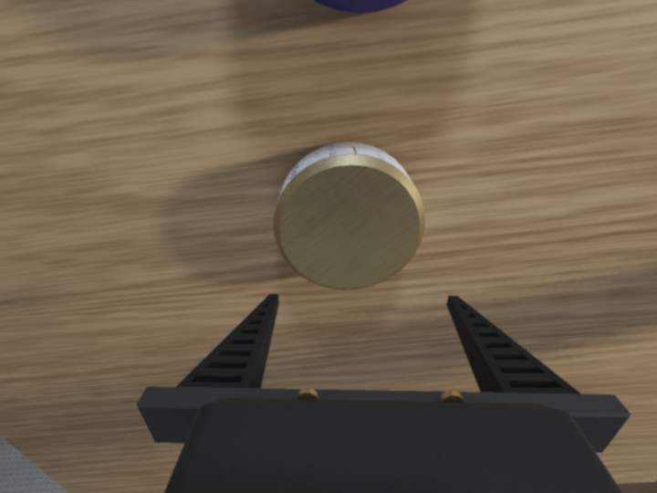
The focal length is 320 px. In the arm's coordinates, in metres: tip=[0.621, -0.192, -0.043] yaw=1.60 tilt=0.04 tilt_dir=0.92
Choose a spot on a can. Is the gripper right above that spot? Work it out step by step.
Can: pixel (349, 216)
Where the gripper would land: (352, 232)
Gap right in the image ≈ -0.002 m
Gap up in the image ≈ 0.010 m
Image right, in the arm's axes = (cos(yaw), sin(yaw)) = (cos(1.60), sin(1.60)) = (-0.029, 1.000)
Image up, in the arm's axes = (-sin(yaw), cos(yaw)) = (-1.000, -0.029)
Move = gap right × image right + gap up × image up = -0.002 × (-0.029, 1.000) + 0.010 × (-1.000, -0.029) = (-0.010, -0.002) m
Target = tip + move = (0.621, -0.192) + (-0.010, -0.002) = (0.611, -0.194) m
Length of the move = √((-0.010)² + (-0.002)²) = 0.010 m
Lined up (within 0.02 m)? 0.010 < 0.02, so yes
